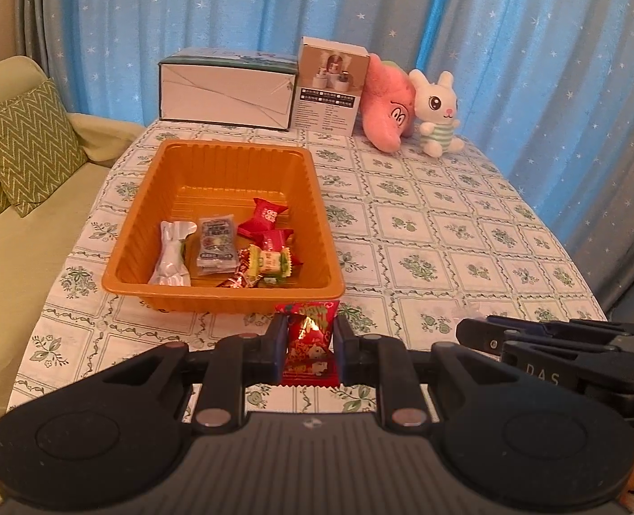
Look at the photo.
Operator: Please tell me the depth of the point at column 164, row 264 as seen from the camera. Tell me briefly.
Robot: It's roughly 32.5 centimeters from the lens.
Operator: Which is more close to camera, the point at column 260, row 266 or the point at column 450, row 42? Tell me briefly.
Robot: Should be the point at column 260, row 266.
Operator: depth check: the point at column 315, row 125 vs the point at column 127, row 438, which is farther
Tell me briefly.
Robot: It would be the point at column 315, row 125.
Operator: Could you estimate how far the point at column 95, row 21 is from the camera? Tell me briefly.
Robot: Around 77.9 centimeters.
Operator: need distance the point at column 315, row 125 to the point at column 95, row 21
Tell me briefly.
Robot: Looks like 99.0 centimeters.
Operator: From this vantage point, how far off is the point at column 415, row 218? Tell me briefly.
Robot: Somewhere near 50.8 centimeters.
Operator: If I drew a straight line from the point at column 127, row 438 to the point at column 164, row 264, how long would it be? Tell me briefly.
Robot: Close to 30.3 centimeters.
